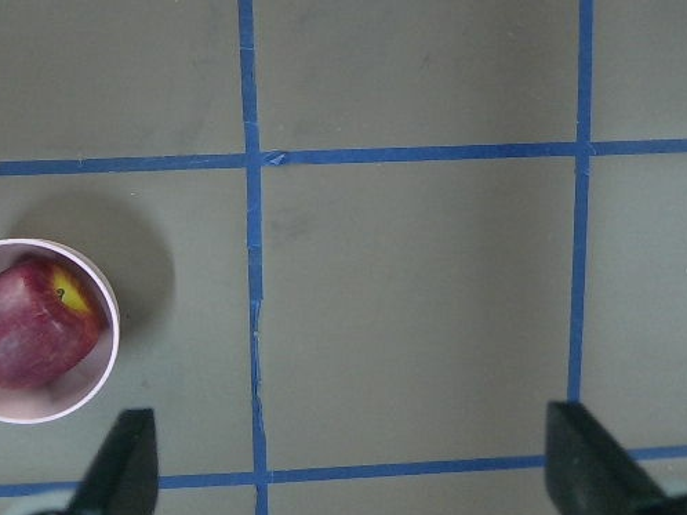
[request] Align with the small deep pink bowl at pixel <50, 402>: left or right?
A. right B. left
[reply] B.
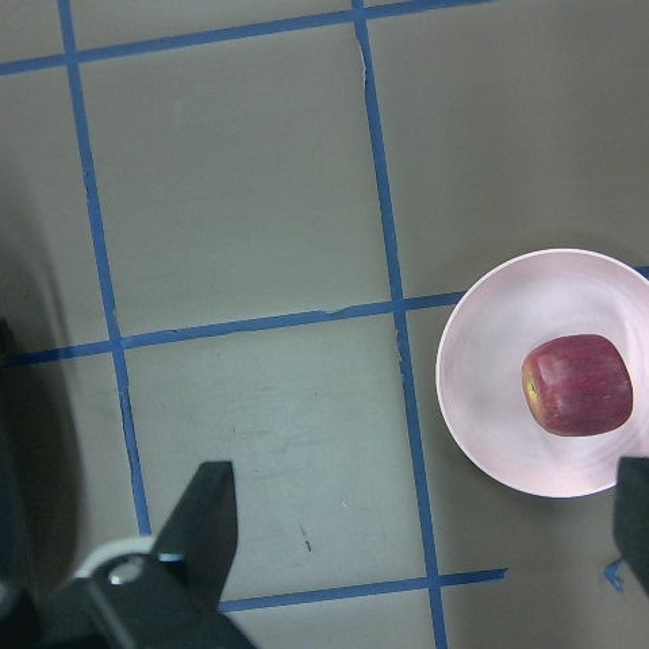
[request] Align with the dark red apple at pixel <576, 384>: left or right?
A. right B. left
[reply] A.
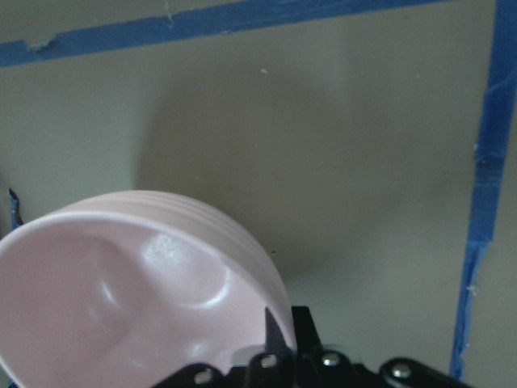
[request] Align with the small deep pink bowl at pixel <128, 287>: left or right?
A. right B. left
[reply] B.
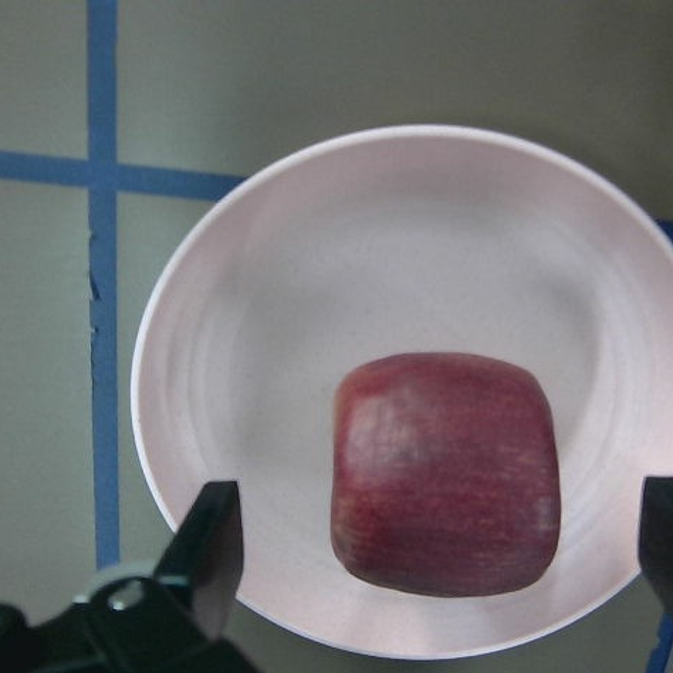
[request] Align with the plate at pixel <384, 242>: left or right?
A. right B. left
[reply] B.
